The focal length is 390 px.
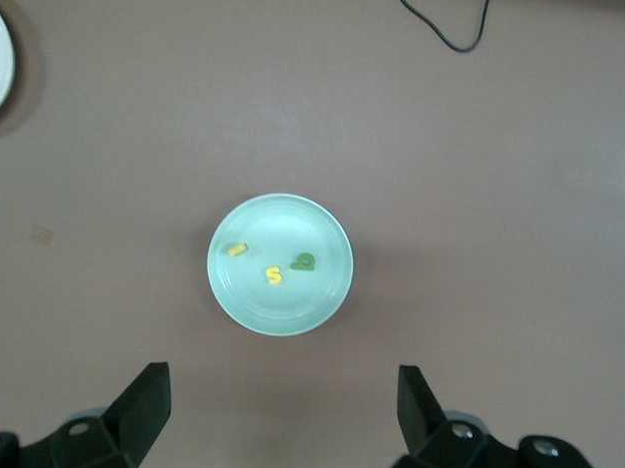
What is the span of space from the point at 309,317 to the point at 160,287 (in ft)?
0.718

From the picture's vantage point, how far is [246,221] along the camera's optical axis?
1.773ft

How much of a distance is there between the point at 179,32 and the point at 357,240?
369 millimetres

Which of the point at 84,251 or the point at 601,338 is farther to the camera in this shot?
the point at 601,338

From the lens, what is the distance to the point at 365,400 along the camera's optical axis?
0.590 m

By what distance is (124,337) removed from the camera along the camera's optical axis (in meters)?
0.564

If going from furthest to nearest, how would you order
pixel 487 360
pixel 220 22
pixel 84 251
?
1. pixel 487 360
2. pixel 84 251
3. pixel 220 22

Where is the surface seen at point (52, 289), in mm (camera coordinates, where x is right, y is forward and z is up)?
(-372, 551, -79)

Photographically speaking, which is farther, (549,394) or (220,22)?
(549,394)

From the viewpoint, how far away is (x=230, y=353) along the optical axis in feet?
1.880

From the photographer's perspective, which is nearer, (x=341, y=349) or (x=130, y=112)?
(x=130, y=112)

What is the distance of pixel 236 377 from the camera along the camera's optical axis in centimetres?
57.8

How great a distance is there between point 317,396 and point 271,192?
0.314m

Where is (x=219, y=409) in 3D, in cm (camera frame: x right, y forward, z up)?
(-14.1, 58.4, -26.5)

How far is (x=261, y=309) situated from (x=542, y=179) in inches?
17.54

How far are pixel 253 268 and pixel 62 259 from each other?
270 millimetres

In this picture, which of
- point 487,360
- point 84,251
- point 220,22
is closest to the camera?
point 220,22

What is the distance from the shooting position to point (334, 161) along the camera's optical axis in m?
0.541

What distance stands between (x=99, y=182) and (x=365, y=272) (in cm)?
39.3

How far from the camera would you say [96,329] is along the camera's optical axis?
561mm

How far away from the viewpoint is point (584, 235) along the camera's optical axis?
0.568 metres

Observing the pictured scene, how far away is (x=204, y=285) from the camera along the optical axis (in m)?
0.558

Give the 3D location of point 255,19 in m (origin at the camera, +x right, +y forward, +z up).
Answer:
(-0.076, 0.512, 0.285)
